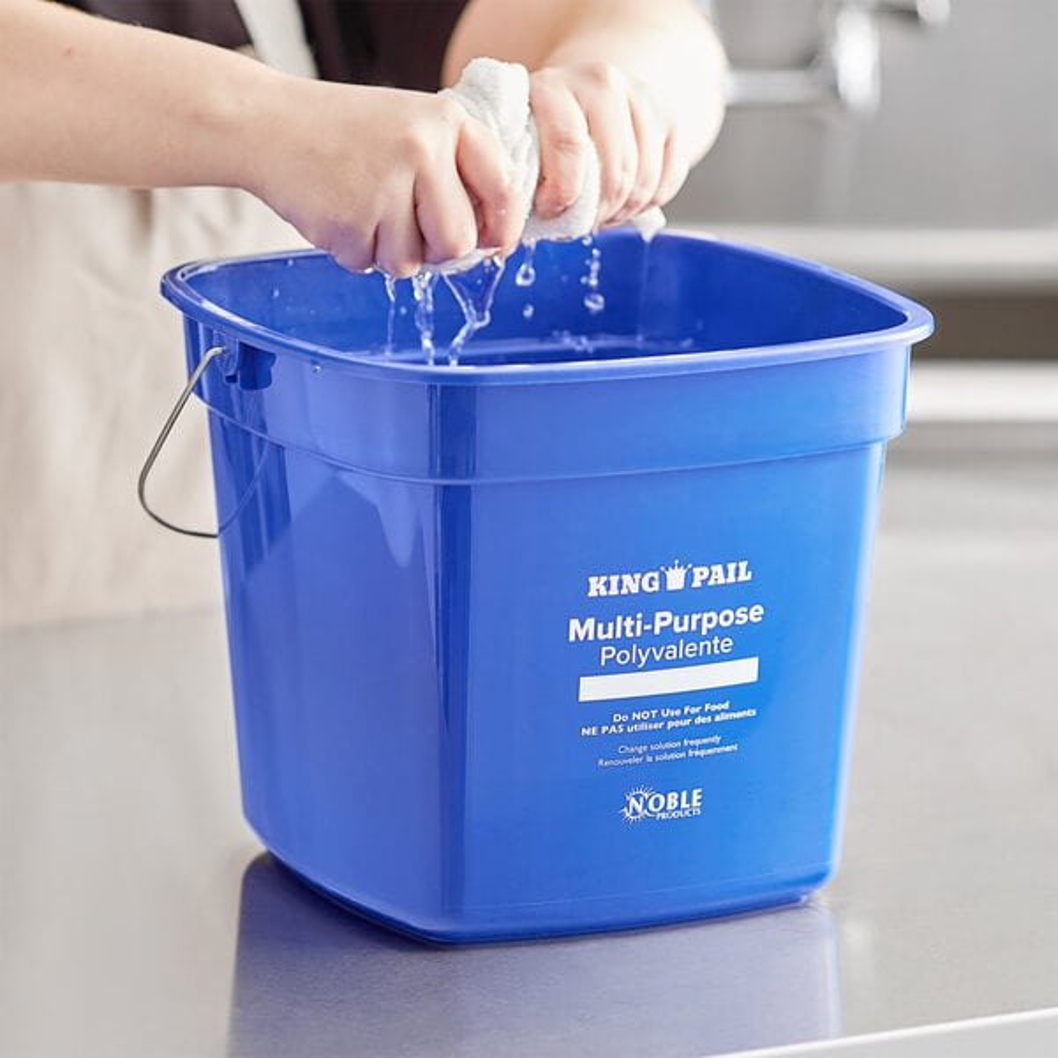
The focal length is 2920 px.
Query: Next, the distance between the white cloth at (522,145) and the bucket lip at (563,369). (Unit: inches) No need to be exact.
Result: about 4 in
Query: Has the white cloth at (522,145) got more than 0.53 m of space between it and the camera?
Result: yes
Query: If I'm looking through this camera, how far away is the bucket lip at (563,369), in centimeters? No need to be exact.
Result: about 88 cm
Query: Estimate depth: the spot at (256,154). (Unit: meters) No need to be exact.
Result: about 0.94 m
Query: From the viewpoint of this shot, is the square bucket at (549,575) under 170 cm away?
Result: yes
